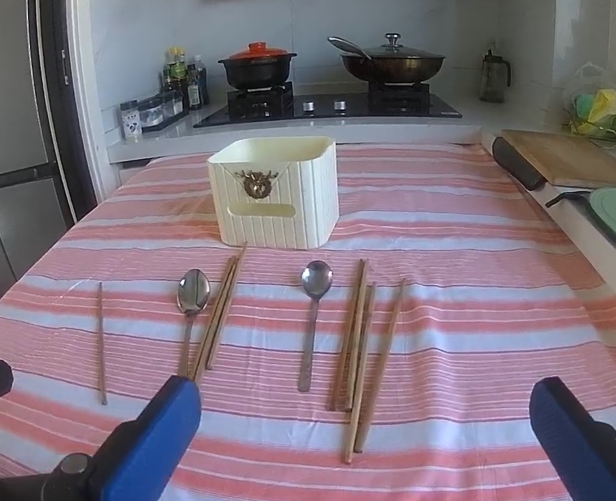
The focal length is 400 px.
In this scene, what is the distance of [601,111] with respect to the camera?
721mm

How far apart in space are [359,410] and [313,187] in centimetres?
28.9

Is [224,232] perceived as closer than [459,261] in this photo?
No

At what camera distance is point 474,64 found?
1.310 metres

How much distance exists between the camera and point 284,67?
1.166 metres

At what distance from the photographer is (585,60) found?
0.825 metres

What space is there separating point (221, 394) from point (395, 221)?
372mm

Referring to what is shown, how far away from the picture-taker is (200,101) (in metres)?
1.411

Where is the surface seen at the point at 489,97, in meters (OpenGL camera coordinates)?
(0.646, 0.567, -1.274)

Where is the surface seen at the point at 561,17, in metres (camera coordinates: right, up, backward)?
(0.657, 0.646, -0.784)

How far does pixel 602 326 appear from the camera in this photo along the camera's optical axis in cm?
34.2

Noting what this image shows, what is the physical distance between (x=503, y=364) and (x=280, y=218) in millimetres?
331

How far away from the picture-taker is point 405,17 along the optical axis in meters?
1.270

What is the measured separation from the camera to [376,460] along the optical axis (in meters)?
0.262

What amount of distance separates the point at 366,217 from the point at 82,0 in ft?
3.160

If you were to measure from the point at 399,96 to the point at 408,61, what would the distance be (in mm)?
124

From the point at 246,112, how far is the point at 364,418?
1.054 meters

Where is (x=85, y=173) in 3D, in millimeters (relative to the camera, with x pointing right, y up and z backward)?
(-644, 220, -1004)

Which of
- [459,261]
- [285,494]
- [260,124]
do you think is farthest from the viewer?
[260,124]

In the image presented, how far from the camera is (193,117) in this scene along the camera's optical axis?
123.6 cm

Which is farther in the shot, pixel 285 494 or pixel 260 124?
pixel 260 124

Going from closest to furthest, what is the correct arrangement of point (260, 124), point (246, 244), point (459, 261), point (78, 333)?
1. point (78, 333)
2. point (459, 261)
3. point (246, 244)
4. point (260, 124)

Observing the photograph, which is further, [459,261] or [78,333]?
[459,261]
